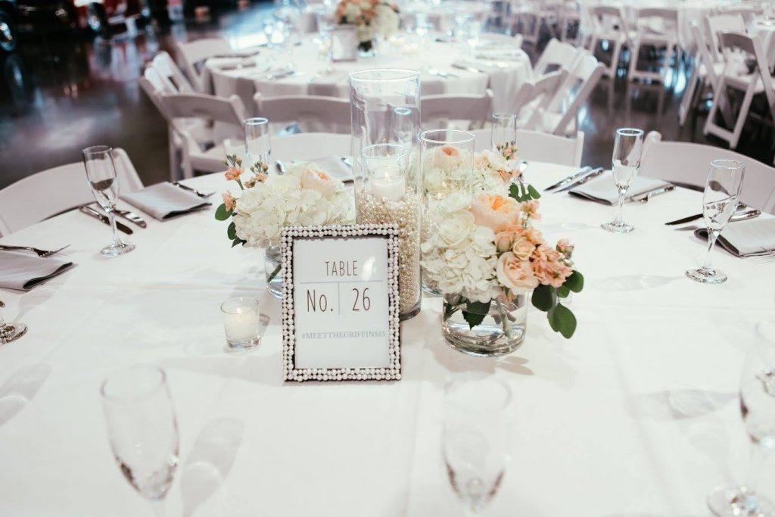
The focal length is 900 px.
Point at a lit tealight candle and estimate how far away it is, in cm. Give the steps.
Position in the image: (241, 322)
Endpoints: (239, 297), (244, 349)
Size in pixels = sqrt((244 - 239)**2 + (349 - 297)**2) = 52 px
Real size ~ 7.3 cm
Depth = focal length * real size / size in pixels = 900 * 7.3 / 52 = 126.3 cm
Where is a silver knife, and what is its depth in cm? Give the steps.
Position in the image: (104, 219)
Endpoints: (78, 207), (131, 232)
Size in pixels = sqrt((131 - 78)**2 + (232 - 207)**2) = 59 px
Real size ~ 11.1 cm
Depth = focal length * real size / size in pixels = 900 * 11.1 / 59 = 169.3 cm
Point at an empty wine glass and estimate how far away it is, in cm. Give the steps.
Position in the image: (718, 211)
Endpoints: (703, 282), (729, 160)
Size in pixels = sqrt((729 - 703)**2 + (282 - 160)**2) = 125 px
Real size ~ 19.5 cm
Depth = focal length * real size / size in pixels = 900 * 19.5 / 125 = 140.4 cm
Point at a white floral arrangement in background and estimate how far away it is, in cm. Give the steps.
Position in the image: (282, 201)
Endpoints: (216, 211), (352, 195)
Size in pixels = sqrt((352 - 216)**2 + (211 - 195)**2) = 137 px
Real size ~ 19.7 cm
Depth = focal length * real size / size in pixels = 900 * 19.7 / 137 = 129.4 cm
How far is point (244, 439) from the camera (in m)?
1.088
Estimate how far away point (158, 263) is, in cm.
151.7
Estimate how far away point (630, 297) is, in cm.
137.8
